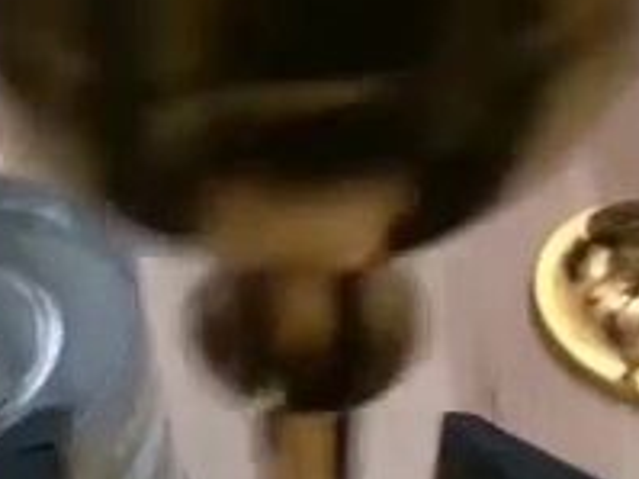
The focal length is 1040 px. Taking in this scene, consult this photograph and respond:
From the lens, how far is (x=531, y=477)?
3.53 inches

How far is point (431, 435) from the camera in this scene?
26.9 centimetres

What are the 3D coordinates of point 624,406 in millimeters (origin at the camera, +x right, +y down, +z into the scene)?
(76, 43, 276)

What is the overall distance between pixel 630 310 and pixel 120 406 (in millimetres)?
154

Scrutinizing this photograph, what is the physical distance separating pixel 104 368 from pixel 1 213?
1.65 inches

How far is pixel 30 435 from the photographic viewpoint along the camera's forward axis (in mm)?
93

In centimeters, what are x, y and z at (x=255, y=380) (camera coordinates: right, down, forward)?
(-0.6, 1.2, 9.1)

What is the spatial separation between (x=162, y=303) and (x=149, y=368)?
10.0 cm

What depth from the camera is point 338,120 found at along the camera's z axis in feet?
0.225

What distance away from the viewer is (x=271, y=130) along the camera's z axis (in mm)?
69

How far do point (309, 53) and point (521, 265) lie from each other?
0.247m

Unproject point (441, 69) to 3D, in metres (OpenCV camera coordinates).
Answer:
(0.007, -0.011, 0.067)

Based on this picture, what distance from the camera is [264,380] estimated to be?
90mm

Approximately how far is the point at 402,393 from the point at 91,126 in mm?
216

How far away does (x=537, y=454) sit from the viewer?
9.7 cm

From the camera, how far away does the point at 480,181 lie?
7.5 centimetres

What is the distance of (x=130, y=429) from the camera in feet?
0.619
